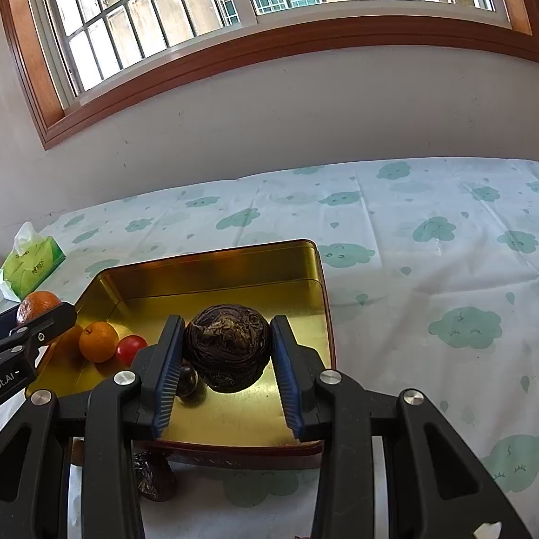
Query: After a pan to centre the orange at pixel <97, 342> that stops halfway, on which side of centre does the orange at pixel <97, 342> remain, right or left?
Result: left
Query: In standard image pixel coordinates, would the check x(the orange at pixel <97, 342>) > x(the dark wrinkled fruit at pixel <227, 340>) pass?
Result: no
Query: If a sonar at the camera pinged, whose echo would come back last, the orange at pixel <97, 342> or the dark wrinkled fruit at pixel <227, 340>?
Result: the orange
